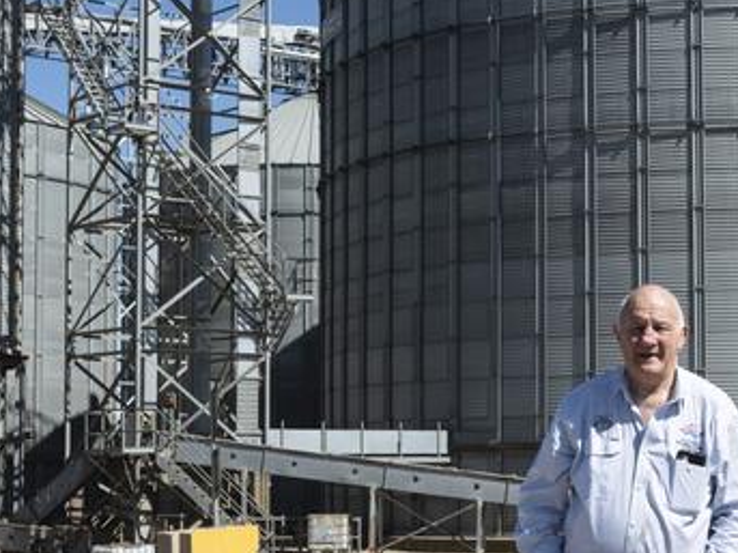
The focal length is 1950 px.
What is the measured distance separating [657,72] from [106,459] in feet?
59.8

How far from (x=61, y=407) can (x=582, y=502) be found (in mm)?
57556

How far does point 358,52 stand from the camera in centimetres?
6080

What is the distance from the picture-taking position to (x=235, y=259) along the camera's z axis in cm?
5194

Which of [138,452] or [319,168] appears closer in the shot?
[138,452]

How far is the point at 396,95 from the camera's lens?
58638 mm

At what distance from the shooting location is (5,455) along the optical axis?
2107 inches

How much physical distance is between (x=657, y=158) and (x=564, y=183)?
273cm

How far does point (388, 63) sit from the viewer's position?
59.1 meters

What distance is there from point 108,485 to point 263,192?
34.3 ft

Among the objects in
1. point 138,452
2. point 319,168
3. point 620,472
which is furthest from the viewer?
point 319,168

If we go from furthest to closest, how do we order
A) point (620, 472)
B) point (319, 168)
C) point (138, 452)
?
point (319, 168) → point (138, 452) → point (620, 472)

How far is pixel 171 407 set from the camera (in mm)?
50276

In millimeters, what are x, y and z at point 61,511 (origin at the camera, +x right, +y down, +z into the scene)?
(-8236, 6289, 52838)

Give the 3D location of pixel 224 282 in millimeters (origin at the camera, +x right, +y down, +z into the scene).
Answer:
(-3906, 175, 53245)

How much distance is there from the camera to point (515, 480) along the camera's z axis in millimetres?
48842

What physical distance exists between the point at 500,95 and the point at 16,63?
44.4ft

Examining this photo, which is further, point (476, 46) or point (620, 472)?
point (476, 46)

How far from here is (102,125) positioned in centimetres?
4999

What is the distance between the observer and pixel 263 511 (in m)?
50.6

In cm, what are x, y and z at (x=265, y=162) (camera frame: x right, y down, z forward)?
(-277, -307, 5271)

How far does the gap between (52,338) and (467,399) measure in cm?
1490

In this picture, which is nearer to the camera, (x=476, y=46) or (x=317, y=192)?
(x=476, y=46)
